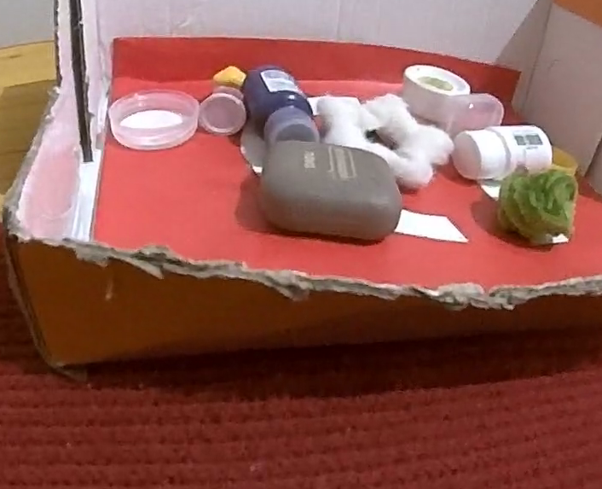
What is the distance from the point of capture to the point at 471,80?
1.062 ft

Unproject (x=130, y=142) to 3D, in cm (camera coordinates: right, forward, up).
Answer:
(-7.3, 21.8, 4.7)

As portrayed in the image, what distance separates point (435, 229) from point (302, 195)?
0.195ft

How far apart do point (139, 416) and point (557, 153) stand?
0.837 feet

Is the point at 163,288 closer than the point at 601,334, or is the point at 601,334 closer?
the point at 163,288

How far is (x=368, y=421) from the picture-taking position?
0.422 feet

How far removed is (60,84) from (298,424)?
13.3 cm

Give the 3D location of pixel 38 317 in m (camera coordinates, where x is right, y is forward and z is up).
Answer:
(-0.060, 0.109, -0.015)

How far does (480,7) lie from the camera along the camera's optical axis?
0.967 ft

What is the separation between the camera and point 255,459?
115 mm

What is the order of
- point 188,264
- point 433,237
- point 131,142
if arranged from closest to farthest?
point 188,264
point 433,237
point 131,142

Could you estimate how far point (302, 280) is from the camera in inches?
3.99

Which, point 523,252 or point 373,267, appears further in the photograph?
point 523,252

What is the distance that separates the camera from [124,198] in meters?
0.185

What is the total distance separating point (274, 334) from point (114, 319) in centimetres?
3.8

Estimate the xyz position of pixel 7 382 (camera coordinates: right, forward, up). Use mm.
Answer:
(-78, 120, -34)

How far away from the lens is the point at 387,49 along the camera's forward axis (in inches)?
11.90

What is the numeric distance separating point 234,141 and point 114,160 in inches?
2.13

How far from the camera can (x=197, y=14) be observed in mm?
265

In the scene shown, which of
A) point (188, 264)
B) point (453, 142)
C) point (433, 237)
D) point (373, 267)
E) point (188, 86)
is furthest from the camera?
point (188, 86)

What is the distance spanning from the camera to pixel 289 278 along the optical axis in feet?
0.332

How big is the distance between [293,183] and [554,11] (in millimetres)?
254

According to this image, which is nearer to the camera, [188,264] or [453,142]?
[188,264]
